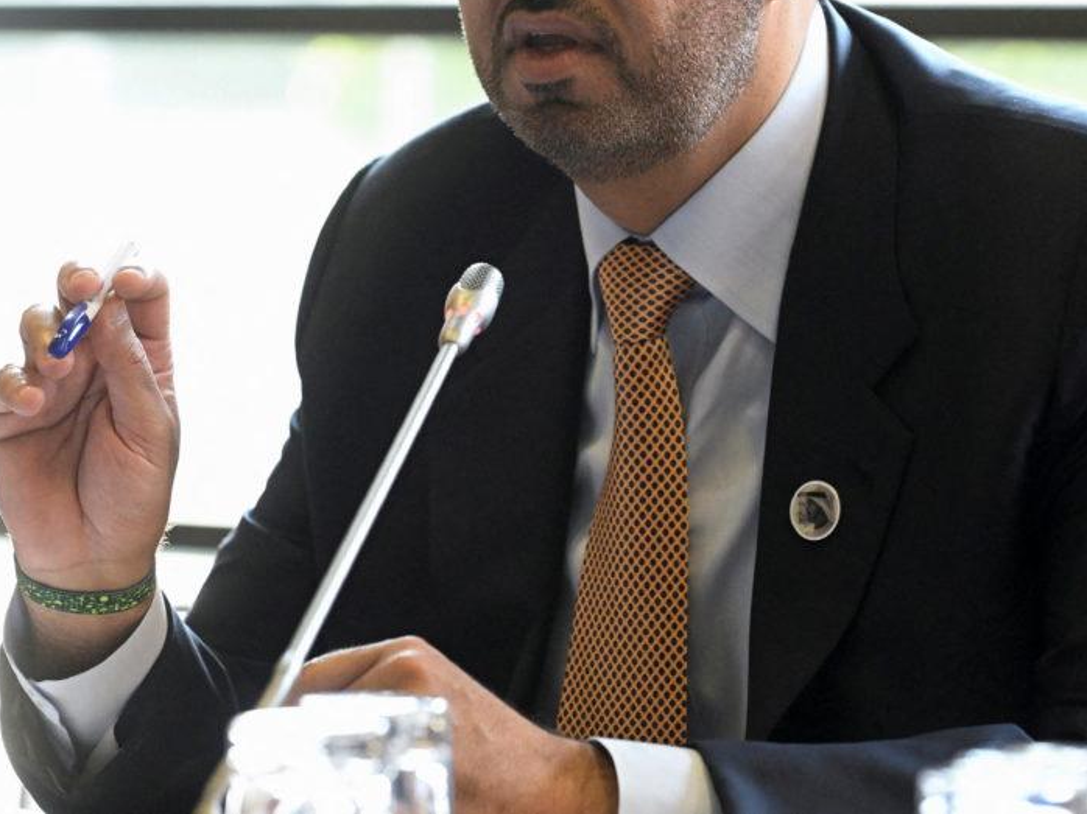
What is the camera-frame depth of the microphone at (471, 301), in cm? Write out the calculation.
Edge pixels: (489, 263), (453, 348)
Actual span across the line of sight ≈ 3.3 cm
Apparent span = sqrt((489 - 453)^2 + (348 - 263)^2) = 92 px
Focal length ≈ 8660 px
Distance = focal length * actual span / apparent span = 8660 * 3.3 / 92 = 310.6 cm
